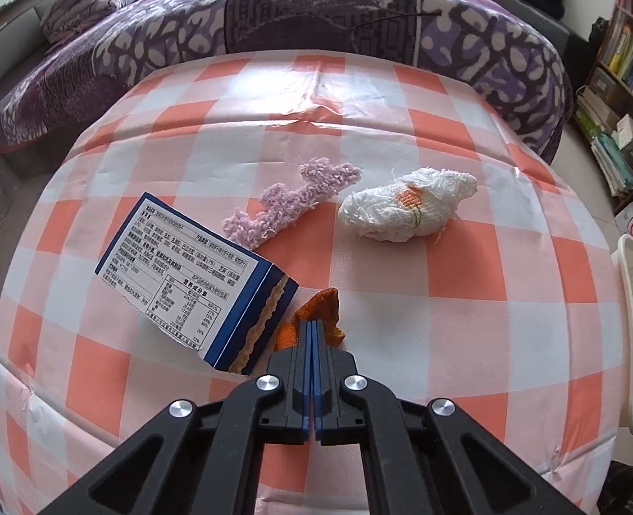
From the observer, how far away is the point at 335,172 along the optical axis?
0.162 m

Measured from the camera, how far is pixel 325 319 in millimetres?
130

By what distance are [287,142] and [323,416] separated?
0.174 metres

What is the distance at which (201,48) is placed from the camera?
0.295 meters

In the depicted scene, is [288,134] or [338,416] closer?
[338,416]

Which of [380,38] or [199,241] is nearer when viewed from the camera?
[199,241]

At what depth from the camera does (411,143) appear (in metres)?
0.187

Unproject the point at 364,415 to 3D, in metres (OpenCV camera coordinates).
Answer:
(0.014, 0.044, 0.068)

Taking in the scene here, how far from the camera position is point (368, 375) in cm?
12.8

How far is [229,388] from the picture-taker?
12.5 centimetres

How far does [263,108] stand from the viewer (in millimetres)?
202

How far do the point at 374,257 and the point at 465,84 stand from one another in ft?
0.959

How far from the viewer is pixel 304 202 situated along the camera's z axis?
15.6 centimetres

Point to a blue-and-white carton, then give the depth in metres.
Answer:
(191, 278), 0.122 metres

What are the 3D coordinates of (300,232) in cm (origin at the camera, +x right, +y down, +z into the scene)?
(-0.9, -1.4, 16.2)

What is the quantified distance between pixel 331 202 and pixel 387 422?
13.3 cm

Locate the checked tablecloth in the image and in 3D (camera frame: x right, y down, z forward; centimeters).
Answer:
(466, 278), at (9.0, 1.2, 14.9)

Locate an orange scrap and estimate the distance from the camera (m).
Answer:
(322, 307), 0.129 m

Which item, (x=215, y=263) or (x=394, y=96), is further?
(x=394, y=96)

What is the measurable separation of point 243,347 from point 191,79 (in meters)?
0.302
